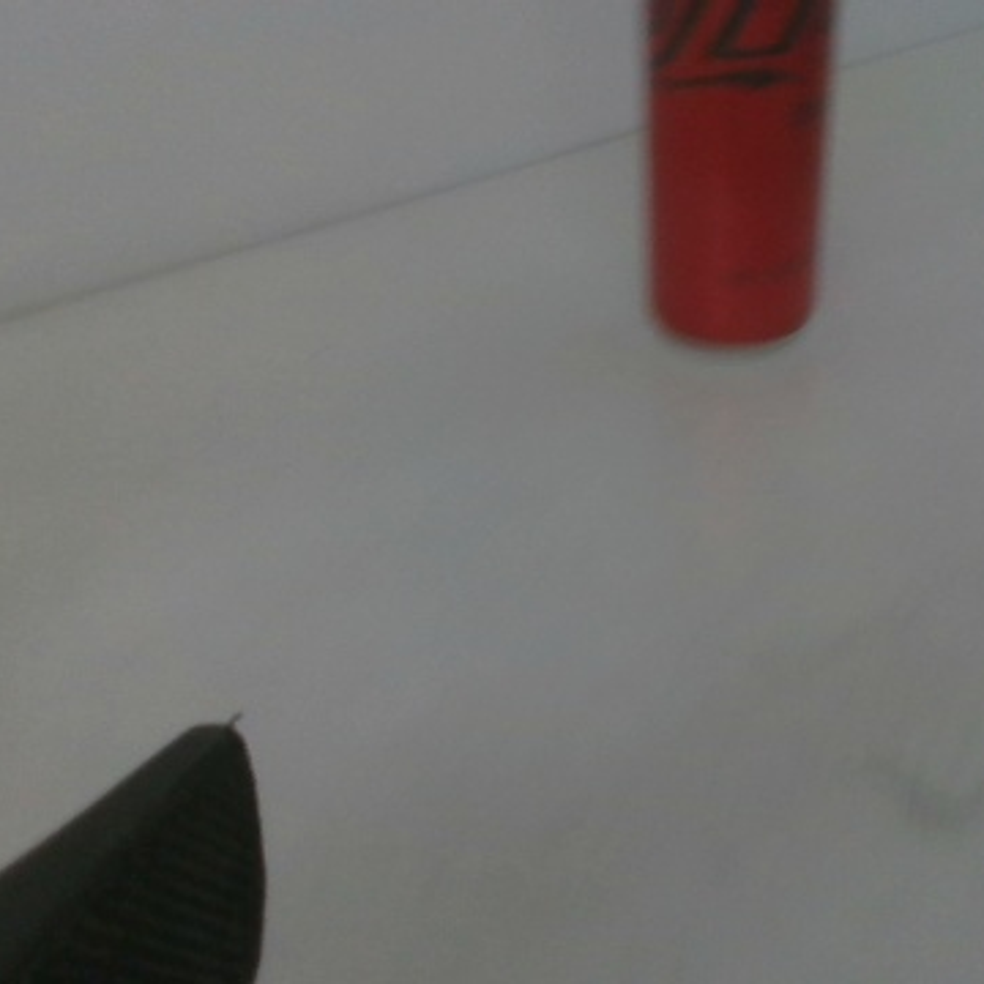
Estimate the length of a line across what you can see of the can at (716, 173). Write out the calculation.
Actual span ~ 5.2 cm
Edges: (649, 173), (821, 173)
Span in the image = 821 - 649 = 172 px
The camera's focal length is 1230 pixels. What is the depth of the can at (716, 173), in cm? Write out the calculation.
Depth = focal length * actual span / span in the image = 1230 * 5.2 / 172 = 37.2 cm
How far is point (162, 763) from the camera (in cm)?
10.7
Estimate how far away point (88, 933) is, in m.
0.085
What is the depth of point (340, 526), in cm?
34.2
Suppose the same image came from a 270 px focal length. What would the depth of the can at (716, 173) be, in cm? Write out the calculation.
Depth = focal length * actual span / span in the image = 270 * 5.2 / 172 = 8.2 cm
